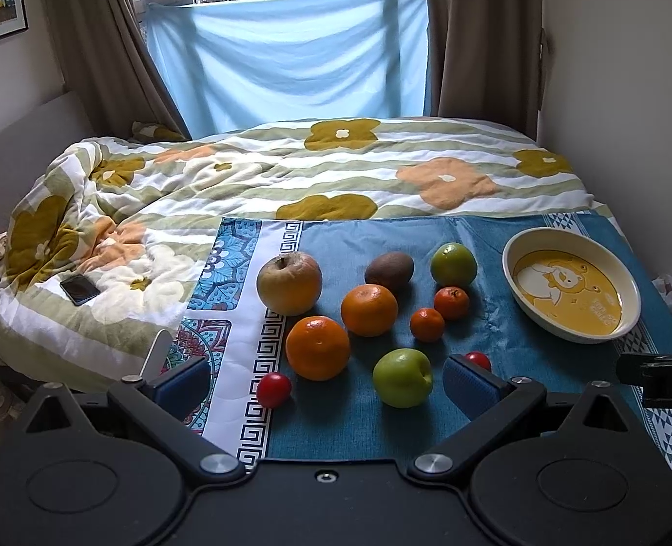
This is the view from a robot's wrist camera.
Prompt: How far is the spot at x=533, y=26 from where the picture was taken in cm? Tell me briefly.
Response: Looks like 113.4 cm.

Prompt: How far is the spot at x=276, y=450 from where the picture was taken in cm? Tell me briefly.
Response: Looks like 29.7 cm.

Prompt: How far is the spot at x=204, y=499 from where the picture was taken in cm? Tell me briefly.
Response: Looks like 5.1 cm.

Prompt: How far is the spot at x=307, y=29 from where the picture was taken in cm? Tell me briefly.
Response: Looks like 138.9 cm.

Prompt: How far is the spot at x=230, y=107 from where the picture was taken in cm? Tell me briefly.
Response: Looks like 161.6 cm.

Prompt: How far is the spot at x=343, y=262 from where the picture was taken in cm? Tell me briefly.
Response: Looks like 48.7 cm.

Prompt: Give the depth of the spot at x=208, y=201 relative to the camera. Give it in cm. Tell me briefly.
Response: The spot at x=208, y=201 sits about 103.7 cm away.

